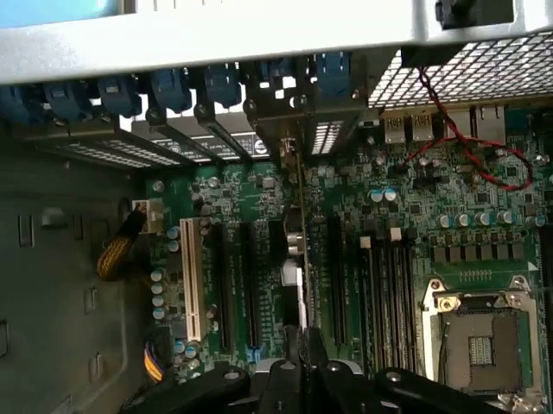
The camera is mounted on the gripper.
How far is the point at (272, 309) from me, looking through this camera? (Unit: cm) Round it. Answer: 25
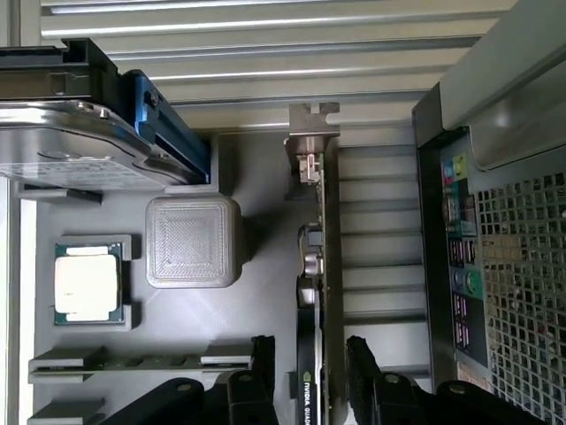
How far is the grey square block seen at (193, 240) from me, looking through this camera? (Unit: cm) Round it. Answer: 11
